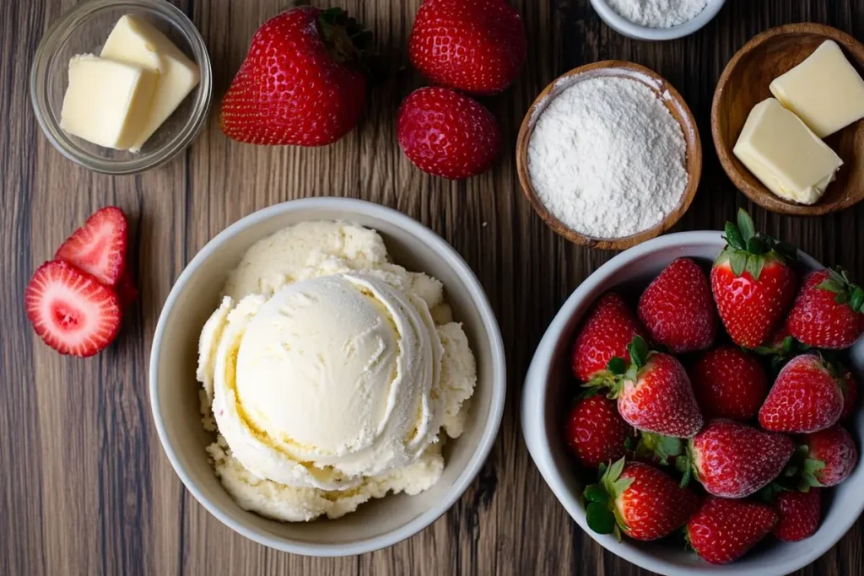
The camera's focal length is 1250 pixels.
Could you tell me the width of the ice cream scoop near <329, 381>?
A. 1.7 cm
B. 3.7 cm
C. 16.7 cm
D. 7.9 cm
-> D
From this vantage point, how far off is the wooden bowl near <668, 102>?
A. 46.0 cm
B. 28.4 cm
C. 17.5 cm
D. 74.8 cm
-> A
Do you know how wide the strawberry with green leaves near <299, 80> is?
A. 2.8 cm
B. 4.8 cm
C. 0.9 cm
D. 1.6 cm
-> B
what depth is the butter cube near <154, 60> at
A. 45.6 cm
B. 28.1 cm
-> A
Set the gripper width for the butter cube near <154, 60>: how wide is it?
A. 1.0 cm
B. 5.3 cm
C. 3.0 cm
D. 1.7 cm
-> C
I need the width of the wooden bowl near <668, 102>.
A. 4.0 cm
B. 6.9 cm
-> B
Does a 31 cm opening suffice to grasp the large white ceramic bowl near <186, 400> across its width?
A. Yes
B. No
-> A
